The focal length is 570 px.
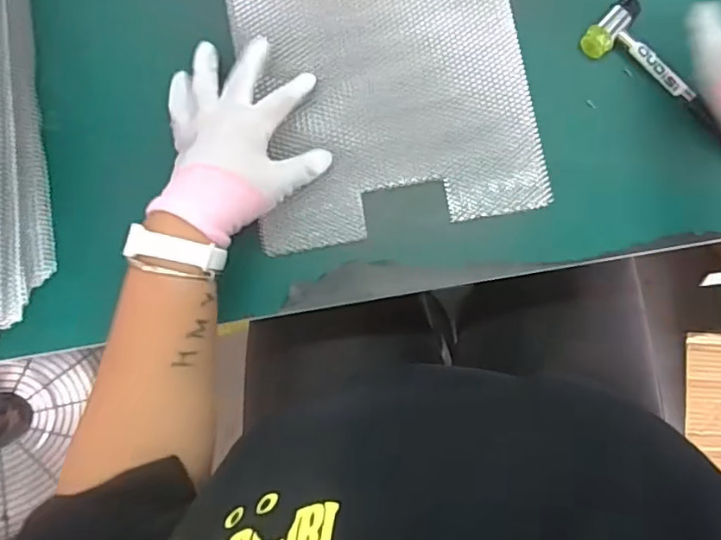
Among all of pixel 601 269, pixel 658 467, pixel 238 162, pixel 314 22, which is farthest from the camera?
pixel 601 269

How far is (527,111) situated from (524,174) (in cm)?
5.7

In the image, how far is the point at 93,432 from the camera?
1.359 feet

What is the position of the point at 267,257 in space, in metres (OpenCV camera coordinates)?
(-0.074, -0.012, 0.506)

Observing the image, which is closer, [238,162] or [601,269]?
[238,162]

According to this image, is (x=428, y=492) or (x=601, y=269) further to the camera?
(x=601, y=269)

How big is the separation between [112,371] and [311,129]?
0.24m

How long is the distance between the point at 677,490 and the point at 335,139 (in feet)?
1.23

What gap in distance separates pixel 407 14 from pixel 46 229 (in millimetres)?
358

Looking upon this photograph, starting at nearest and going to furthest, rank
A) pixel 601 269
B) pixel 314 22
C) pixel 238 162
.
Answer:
1. pixel 238 162
2. pixel 314 22
3. pixel 601 269

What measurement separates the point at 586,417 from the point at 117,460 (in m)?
0.30

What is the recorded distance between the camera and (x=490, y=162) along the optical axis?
0.49 metres

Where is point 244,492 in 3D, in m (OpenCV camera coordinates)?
(-0.054, 0.110, 0.314)

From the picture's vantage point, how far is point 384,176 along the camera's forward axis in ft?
1.64

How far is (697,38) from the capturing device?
0.38 meters

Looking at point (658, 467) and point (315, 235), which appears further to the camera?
point (315, 235)

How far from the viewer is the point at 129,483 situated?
1.256ft

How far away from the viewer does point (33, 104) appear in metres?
0.53

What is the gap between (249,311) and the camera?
0.51 metres

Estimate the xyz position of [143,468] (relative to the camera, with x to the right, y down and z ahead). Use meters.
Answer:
(-0.131, 0.123, 0.405)

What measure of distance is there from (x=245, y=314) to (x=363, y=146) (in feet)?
0.57

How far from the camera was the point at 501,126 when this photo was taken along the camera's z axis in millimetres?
486

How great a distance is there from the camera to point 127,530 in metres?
0.33
